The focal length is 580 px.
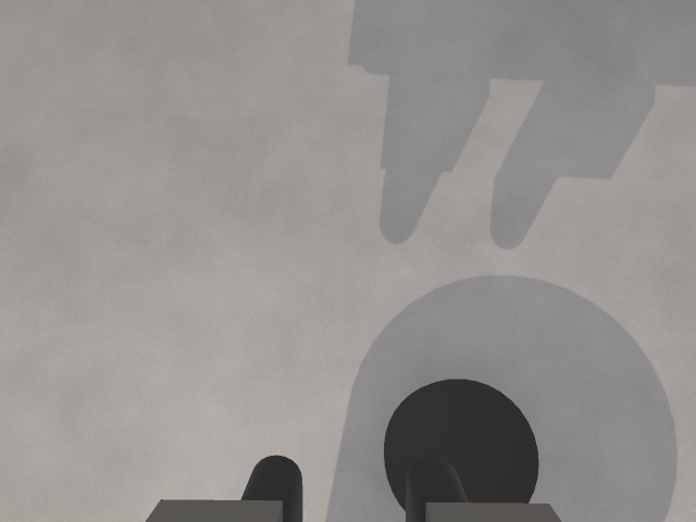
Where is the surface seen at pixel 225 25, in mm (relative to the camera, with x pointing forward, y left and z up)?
(240, 51, 98)

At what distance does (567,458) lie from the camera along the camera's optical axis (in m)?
0.19

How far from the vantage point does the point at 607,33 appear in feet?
0.75

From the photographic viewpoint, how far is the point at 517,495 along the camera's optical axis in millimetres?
171

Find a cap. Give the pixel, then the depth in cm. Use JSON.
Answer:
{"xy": [464, 439], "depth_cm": 17.5}

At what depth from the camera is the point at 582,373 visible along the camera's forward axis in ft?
0.65

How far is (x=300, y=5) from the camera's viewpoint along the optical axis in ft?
0.79

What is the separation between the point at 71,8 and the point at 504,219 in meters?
0.20

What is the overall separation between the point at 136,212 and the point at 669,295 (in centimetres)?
19.8

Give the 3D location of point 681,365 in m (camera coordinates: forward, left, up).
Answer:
(0.198, -0.114, -0.036)

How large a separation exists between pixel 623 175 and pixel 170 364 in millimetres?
181

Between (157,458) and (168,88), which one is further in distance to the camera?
(168,88)

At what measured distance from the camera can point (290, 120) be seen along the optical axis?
228mm

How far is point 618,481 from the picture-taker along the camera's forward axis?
19.0 centimetres

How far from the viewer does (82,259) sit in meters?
0.22

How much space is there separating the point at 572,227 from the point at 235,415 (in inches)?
5.48

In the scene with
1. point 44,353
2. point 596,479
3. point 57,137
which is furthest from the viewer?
point 57,137

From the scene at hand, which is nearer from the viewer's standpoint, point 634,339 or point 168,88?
point 634,339
